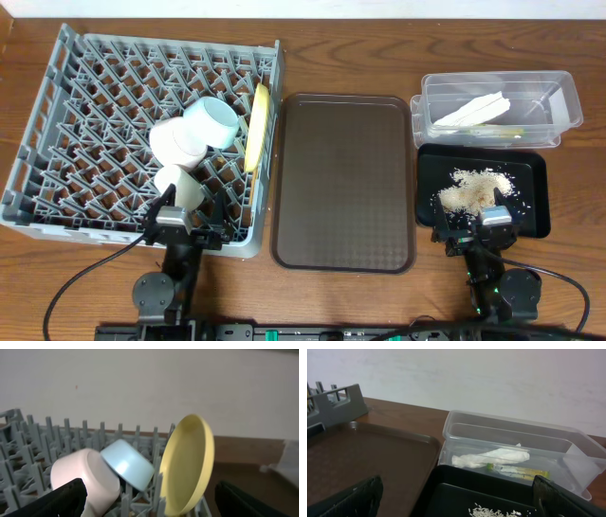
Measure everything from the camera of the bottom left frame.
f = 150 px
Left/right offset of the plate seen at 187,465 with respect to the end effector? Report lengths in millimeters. right: 71
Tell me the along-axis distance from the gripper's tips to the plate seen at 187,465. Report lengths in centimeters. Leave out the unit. 16.3
